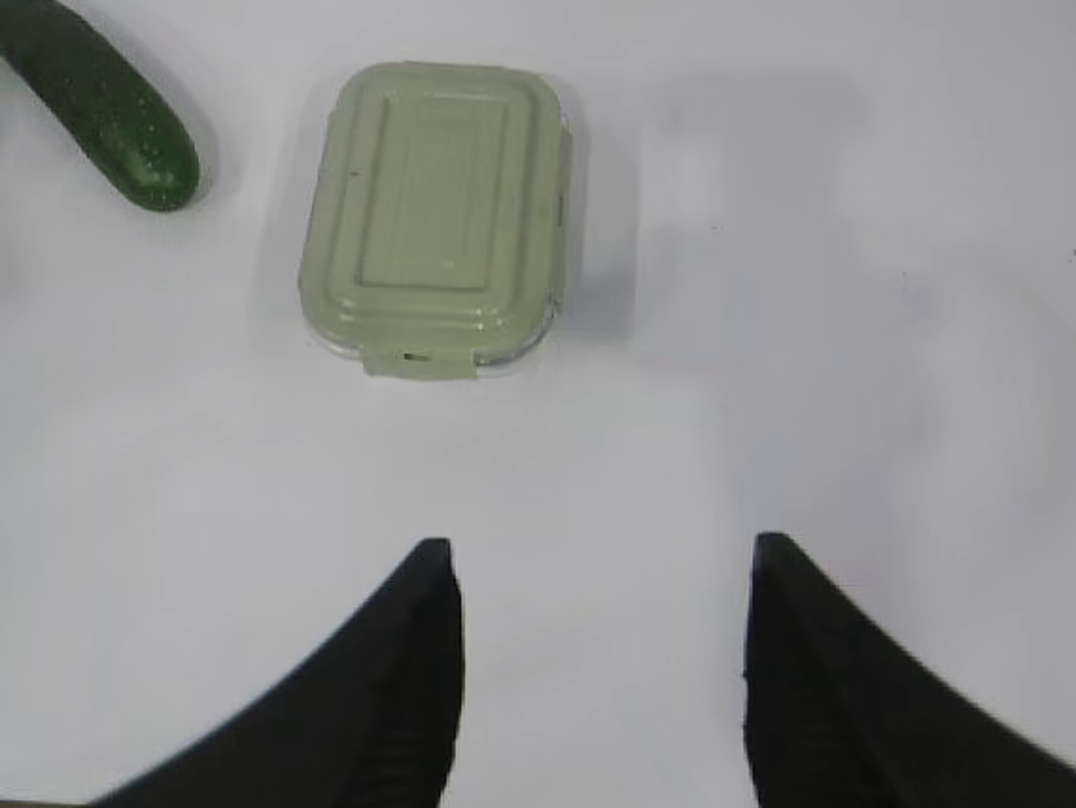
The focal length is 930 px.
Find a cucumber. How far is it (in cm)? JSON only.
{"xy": [99, 97], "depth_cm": 43.2}
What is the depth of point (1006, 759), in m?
0.072
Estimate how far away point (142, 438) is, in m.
0.413
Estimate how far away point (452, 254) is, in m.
0.384
